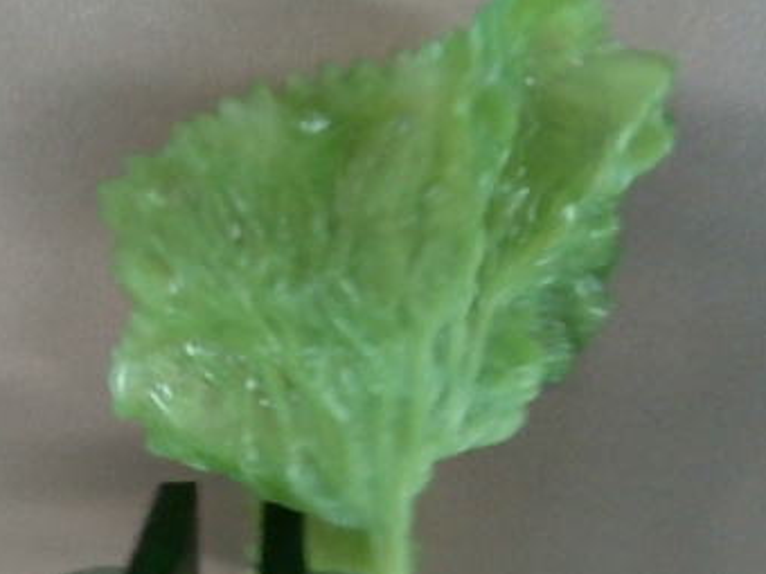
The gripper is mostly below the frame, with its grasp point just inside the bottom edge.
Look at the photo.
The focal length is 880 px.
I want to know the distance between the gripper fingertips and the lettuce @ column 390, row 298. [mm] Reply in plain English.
Straight-line range from the fingertips to the lettuce @ column 390, row 298: 67 millimeters.
